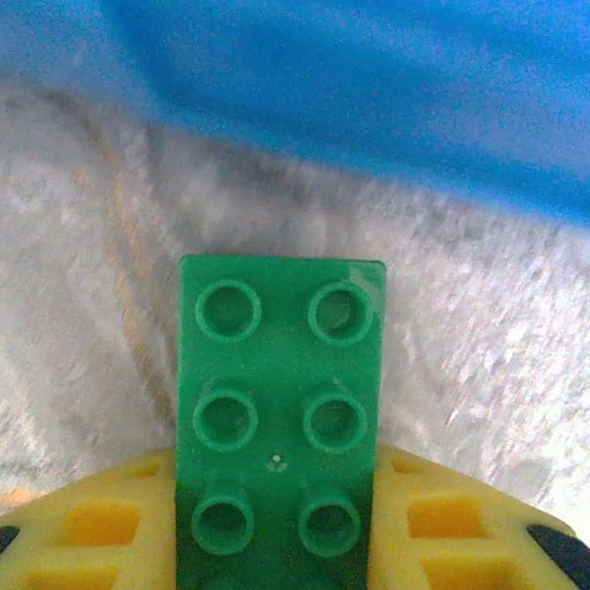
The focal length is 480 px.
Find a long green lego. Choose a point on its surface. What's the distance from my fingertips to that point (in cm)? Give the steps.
Where the fingertips would meet: at (267, 477), depth ≈ 9.3 cm
Long green lego: at (283, 332), depth ≈ 7.5 cm
Ahead = object depth − fingertip depth = 7.5 − 9.3 = -1.8 cm
Right of the fingertips ≈ 0.2 cm
Down from the fingertips ≈ -2.9 cm
Total distance = √(ahead² + right² + down²) = √((-1.8)² + 0.2² + (-2.9)²) = 3.4 cm
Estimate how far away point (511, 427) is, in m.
0.101
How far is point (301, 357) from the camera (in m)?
0.075
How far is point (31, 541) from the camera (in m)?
0.062
